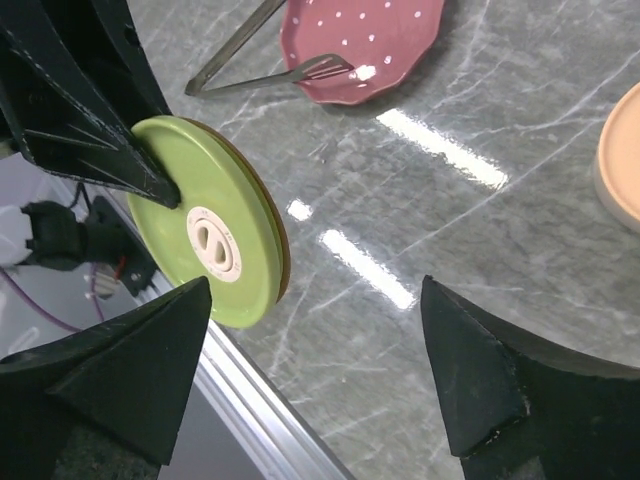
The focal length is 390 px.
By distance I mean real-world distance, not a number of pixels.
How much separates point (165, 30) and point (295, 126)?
31.9cm

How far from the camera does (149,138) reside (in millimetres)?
191

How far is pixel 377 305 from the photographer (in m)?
0.414

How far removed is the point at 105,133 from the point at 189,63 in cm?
45.2

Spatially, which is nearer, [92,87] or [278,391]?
[92,87]

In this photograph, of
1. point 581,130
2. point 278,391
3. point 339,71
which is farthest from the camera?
point 278,391

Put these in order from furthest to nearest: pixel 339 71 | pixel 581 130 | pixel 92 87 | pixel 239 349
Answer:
pixel 239 349 → pixel 339 71 → pixel 581 130 → pixel 92 87

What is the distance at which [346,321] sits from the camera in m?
0.432

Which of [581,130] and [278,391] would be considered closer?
[581,130]

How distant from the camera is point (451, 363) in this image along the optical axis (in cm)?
11.2

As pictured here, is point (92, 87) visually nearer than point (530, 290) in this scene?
Yes

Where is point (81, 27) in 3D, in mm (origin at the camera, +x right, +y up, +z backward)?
(-115, 98, -182)

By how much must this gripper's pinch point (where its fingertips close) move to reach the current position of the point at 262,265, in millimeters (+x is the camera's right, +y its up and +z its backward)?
(-23, 6, -23)

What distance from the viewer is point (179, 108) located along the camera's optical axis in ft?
1.926

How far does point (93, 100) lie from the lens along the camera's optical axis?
0.592 ft

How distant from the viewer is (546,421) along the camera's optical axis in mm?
63

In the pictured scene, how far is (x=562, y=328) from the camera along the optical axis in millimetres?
329

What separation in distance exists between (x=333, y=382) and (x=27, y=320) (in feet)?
2.330

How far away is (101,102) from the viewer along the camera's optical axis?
18.2cm

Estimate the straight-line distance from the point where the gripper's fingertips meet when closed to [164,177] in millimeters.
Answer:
103

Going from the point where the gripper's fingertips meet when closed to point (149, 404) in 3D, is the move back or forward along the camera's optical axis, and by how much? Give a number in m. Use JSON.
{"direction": "back", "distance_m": 0.049}

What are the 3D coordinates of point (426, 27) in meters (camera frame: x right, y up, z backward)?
(0.098, 0.209, -0.387)

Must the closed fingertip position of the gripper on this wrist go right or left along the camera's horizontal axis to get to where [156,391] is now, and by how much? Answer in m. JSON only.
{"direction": "left", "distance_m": 0.040}

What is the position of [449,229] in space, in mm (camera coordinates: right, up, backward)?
(118, 8, -380)

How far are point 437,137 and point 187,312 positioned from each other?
33.0cm

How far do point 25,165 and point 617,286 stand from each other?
0.950 meters

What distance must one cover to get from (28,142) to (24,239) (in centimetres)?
37.5
